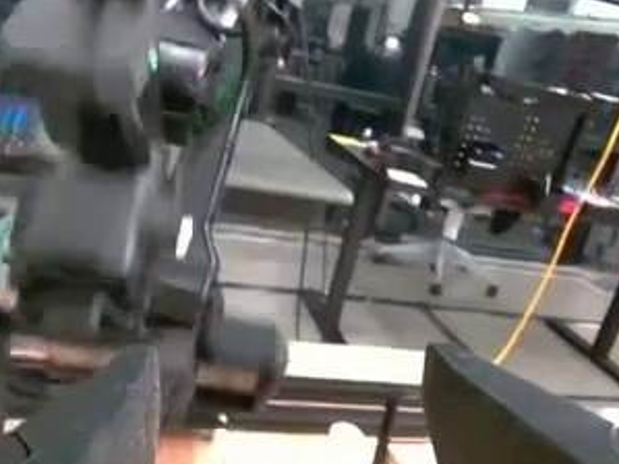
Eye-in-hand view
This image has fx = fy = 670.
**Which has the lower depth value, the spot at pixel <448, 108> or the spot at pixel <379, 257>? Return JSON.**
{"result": "spot at pixel <448, 108>"}

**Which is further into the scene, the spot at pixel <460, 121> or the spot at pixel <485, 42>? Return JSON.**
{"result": "spot at pixel <485, 42>"}

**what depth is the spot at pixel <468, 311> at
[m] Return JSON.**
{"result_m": 3.44}

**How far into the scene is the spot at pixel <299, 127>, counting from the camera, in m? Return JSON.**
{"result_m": 3.69}

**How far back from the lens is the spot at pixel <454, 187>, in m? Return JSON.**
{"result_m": 2.40}

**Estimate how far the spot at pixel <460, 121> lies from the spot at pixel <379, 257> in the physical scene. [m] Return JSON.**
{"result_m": 1.45}

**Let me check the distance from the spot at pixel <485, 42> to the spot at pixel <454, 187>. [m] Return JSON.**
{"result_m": 1.73}

